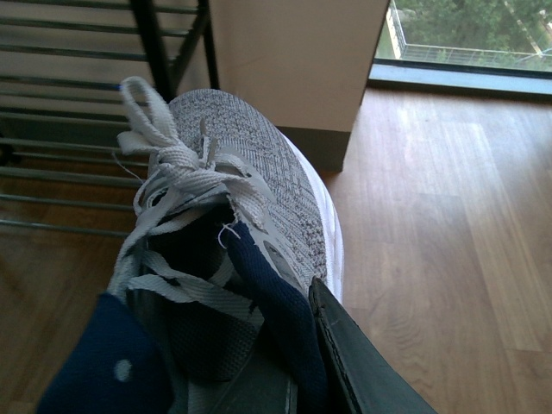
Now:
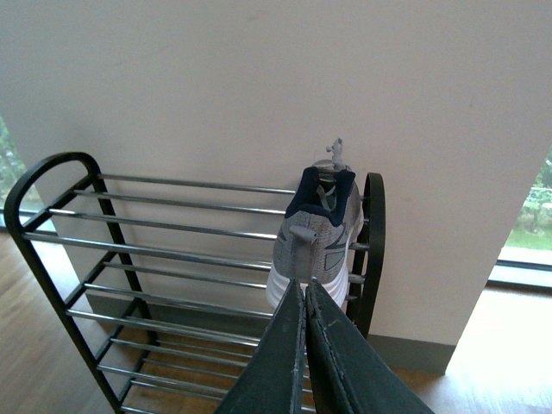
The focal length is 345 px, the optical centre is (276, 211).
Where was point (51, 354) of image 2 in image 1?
out of view
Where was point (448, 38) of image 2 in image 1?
out of view
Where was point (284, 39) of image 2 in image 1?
out of view
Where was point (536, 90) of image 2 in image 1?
out of view
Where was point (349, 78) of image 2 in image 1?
out of view
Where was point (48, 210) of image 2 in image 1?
out of view
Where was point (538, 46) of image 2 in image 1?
out of view
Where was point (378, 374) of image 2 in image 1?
on the gripper
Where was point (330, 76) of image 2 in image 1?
out of view
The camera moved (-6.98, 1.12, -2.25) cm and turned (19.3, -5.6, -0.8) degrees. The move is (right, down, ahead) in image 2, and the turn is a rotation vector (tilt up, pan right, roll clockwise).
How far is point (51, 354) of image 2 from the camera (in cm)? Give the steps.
Match in image 1: out of view, so can't triangulate
Depth by eye ≈ 90.9 cm
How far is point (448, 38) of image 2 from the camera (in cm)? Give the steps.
Match in image 1: out of view, so can't triangulate
Depth by eye ≈ 42.3 cm
